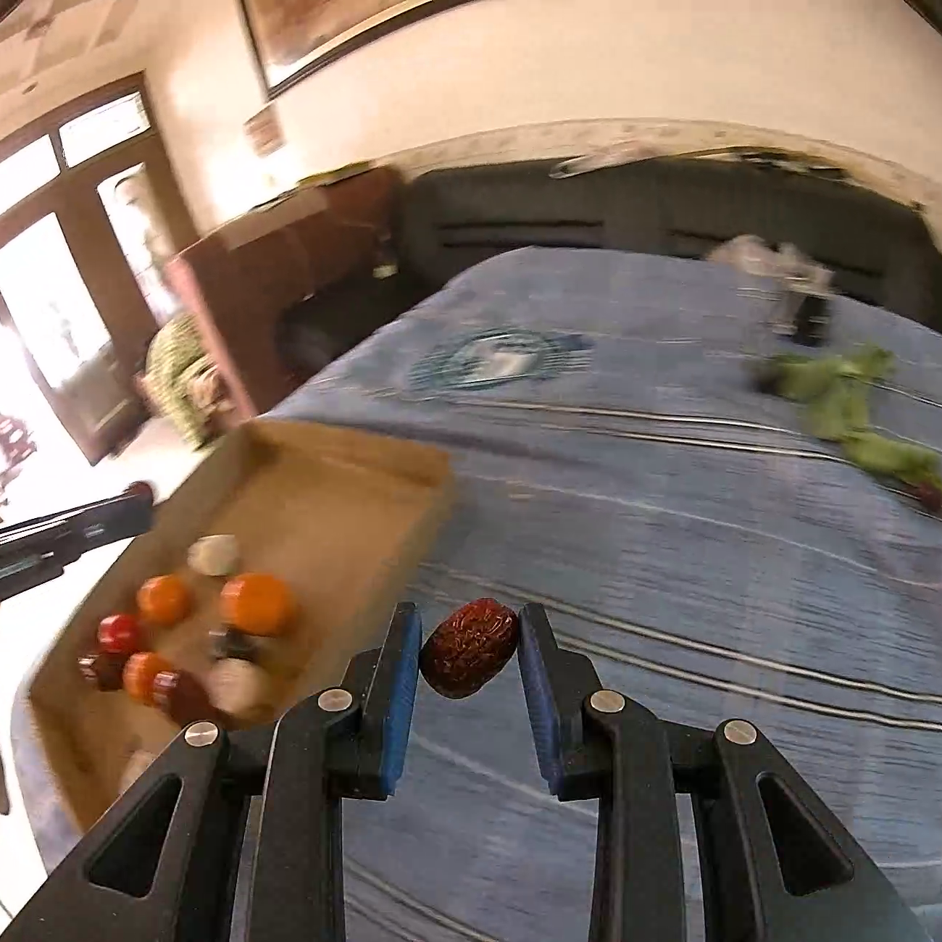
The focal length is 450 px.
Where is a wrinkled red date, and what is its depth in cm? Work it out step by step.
Pixel: (469, 649)
Edges: (429, 683), (511, 611)
Apparent size = √((511 − 429)² + (683 − 611)²) = 109 px
Actual size ≈ 3.0 cm
Distance from the camera = focal length × actual size ÷ apparent size = 450 × 3.0 ÷ 109 = 12.4 cm
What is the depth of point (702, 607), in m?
0.19
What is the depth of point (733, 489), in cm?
22.6
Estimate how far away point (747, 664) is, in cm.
16.3
